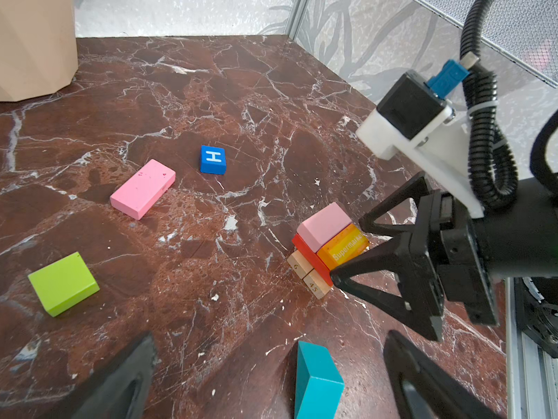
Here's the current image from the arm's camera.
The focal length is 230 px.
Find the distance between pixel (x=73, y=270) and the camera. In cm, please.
16.8
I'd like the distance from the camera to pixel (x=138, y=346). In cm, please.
8.0
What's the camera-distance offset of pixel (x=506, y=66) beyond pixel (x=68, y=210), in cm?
32.6
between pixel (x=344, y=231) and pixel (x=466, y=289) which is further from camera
pixel (x=344, y=231)
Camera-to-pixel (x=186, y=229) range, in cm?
23.6
